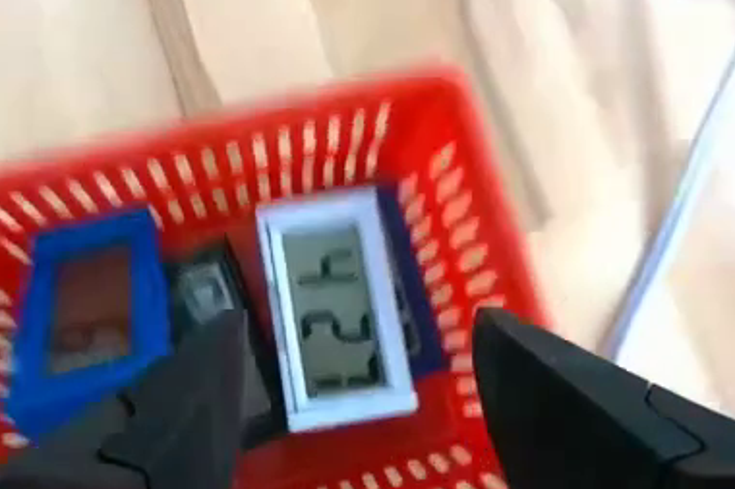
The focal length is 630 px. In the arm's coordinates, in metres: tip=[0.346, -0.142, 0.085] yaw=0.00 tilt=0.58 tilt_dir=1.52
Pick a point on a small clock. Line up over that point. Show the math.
Small clock: at (345, 373)
Going straight down, the gripper lands at: (344, 352)
Offset right in the picture ~ 0.000 m
Offset up in the picture ~ -0.005 m
Picture right, in the arm's axes = (cos(yaw), sin(yaw)) = (cos(0.00), sin(0.00)) = (1.000, 0.000)
Picture up, in the arm's axes = (-sin(yaw), cos(yaw)) = (0.000, 1.000)
Move = offset right * picture right + offset up * picture up = 0.000 * (1.000, 0.000) + (-0.005) * (0.000, 1.000) = (0.000, -0.005) m
Goal = tip + move = (0.346, -0.142) + (0.000, -0.005) = (0.346, -0.147) m
Distance to move = sqrt(0.000**2 + (-0.005)**2) = 0.005 m
Lined up before the move (within 0.02 m)? 0.005 < 0.02, so yes
